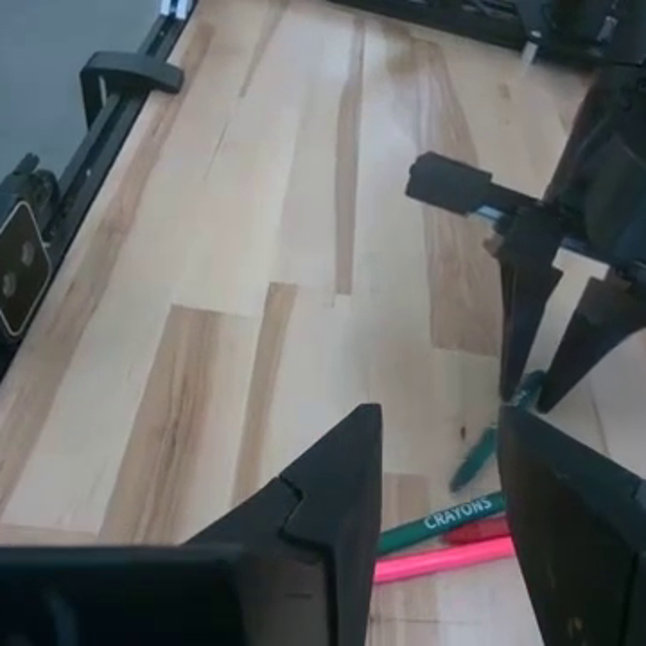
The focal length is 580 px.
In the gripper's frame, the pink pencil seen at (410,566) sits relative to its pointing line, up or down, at 0.108 meters down.
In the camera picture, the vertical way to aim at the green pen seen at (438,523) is down.
